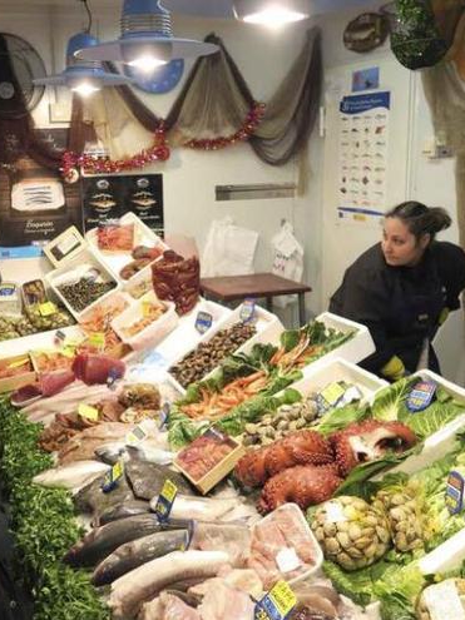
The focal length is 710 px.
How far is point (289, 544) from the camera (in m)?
2.078
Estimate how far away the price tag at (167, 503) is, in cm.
221.9
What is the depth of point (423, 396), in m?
2.641
